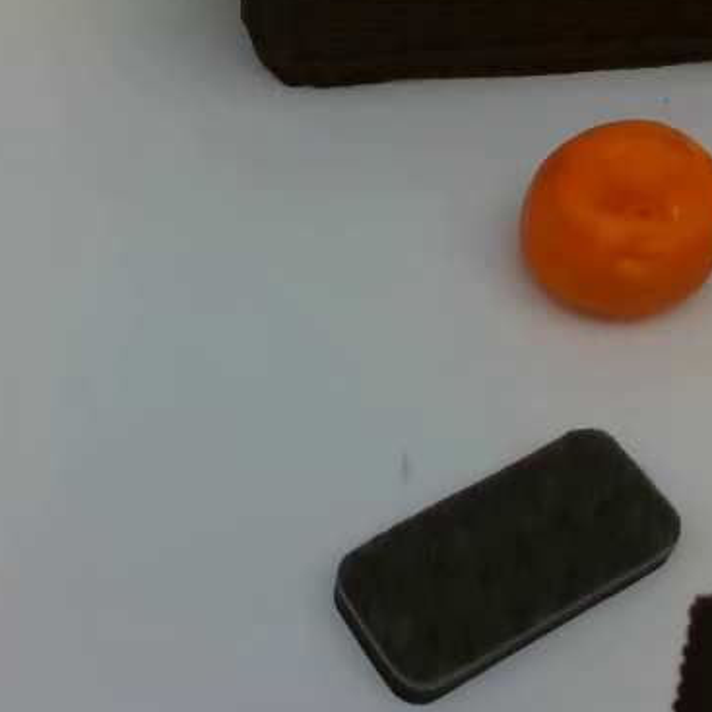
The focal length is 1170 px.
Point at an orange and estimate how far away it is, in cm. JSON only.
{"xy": [629, 214], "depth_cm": 42.2}
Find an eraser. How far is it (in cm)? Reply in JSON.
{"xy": [511, 559], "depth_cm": 37.9}
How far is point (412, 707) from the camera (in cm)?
36.8
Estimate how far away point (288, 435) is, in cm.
42.3
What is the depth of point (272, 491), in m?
0.41
